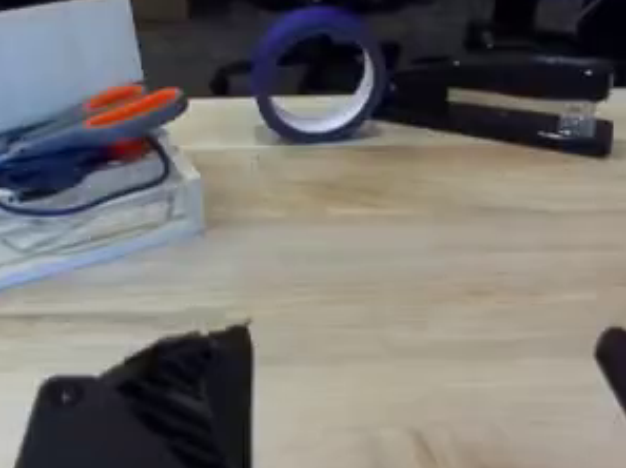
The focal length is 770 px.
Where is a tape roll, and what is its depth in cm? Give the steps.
Pixel: (308, 24)
Edges: (302, 8), (335, 139)
Apparent size = √((335 − 302)² + (139 − 8)²) = 135 px
True size ≈ 9.8 cm
Distance from the camera = focal length × true size ÷ apparent size = 770 × 9.8 ÷ 135 = 55.9 cm
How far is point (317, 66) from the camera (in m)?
2.56
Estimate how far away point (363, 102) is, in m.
0.57
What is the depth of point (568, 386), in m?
0.39
